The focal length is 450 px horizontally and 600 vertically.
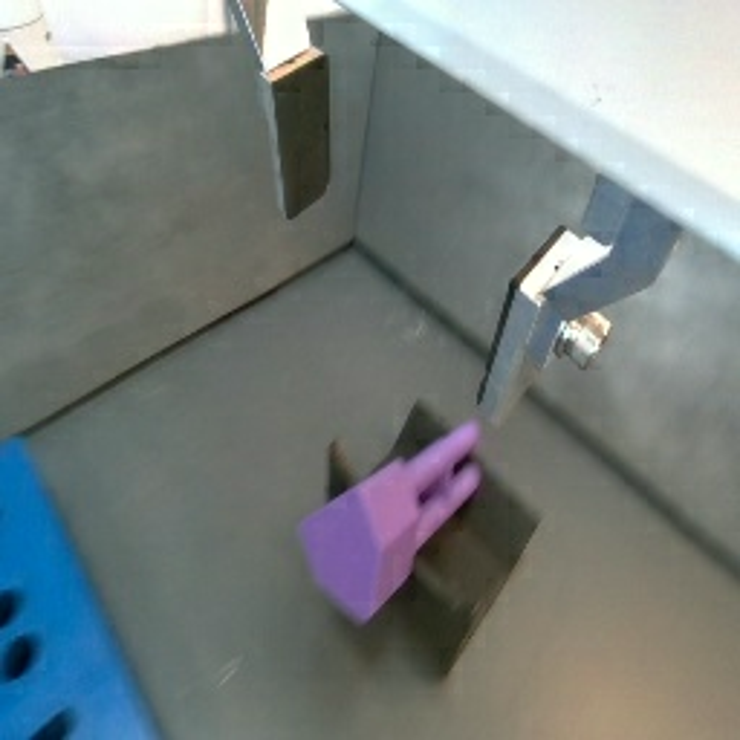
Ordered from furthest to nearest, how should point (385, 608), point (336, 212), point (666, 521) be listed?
point (336, 212)
point (666, 521)
point (385, 608)

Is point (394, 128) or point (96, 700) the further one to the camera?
point (394, 128)

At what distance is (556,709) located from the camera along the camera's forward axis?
0.295m

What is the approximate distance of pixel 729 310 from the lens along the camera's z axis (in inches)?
15.16

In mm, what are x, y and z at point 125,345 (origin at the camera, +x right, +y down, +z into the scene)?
(-217, -19, 415)

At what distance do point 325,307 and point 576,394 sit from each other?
0.265 meters

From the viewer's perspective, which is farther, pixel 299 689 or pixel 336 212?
pixel 336 212

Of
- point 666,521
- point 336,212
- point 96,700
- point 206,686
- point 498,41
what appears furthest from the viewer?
point 336,212

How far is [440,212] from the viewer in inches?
20.43

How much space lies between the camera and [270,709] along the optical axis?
0.921 feet

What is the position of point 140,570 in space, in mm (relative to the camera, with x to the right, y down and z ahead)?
(-158, 106, 321)

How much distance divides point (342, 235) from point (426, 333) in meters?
0.148

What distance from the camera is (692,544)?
37.4 centimetres

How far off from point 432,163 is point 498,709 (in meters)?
0.424

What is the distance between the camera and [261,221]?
49.6 centimetres

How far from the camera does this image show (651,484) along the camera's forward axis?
0.393 metres

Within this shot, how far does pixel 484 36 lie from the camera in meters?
0.077

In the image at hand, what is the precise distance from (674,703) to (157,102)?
0.566 meters

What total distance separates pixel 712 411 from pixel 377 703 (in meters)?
0.331

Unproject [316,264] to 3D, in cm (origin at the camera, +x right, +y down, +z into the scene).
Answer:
(-5.4, -9.8, 54.3)

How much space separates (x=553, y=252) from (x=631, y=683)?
30.4cm

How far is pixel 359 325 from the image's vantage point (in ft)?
1.615

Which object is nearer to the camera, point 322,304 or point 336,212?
point 322,304
